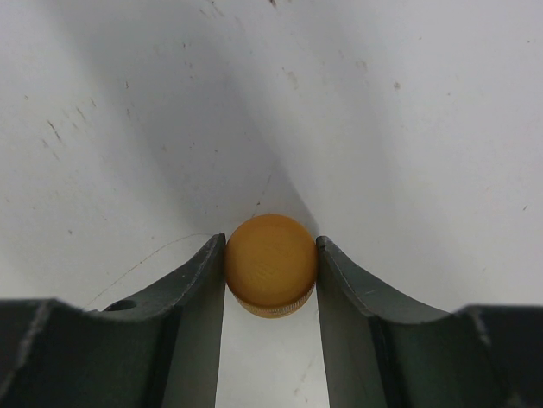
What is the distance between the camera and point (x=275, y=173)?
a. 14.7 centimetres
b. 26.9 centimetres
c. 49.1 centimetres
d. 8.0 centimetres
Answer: a
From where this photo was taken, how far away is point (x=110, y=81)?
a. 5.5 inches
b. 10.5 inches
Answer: a
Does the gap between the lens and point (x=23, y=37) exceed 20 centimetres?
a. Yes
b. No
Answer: b
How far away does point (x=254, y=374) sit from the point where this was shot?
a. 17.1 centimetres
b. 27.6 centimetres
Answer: a
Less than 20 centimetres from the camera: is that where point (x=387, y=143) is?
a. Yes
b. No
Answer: a
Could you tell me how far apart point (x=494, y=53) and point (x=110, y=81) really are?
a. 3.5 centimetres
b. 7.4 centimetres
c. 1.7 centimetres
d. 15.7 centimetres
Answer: d
